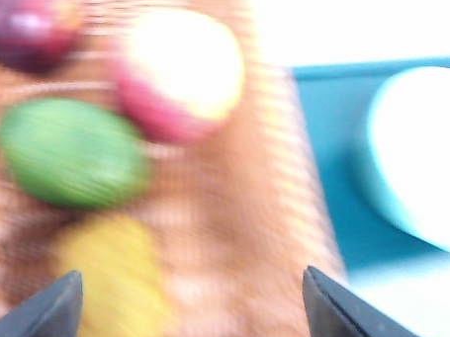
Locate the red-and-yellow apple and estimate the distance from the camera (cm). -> (182, 73), 23.4 centimeters
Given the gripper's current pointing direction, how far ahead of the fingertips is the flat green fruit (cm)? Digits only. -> 10.9
